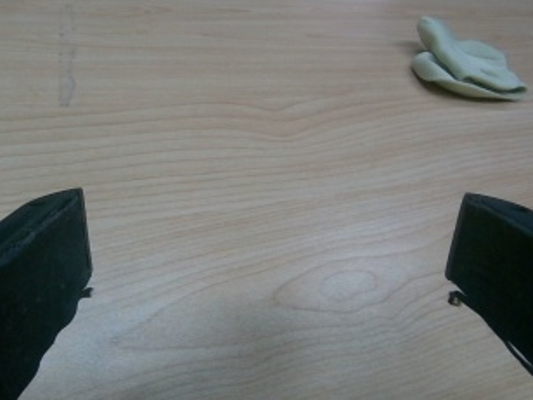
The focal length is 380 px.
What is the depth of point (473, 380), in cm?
12.6
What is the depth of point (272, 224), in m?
0.166
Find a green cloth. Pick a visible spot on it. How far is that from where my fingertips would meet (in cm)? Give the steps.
Where the fingertips would meet: at (265, 217), depth ≈ 11.4 cm
Green cloth: at (464, 66), depth ≈ 27.1 cm
Forward = object depth - fingertip depth = 27.1 - 11.4 = 15.7 cm
Right of the fingertips ≈ 15.8 cm
Down from the fingertips ≈ -9.9 cm
Distance = √(forward² + right² + down²) = √(15.7² + 15.8² + (-9.9)²) = 24.4 cm
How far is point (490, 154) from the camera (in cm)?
22.4
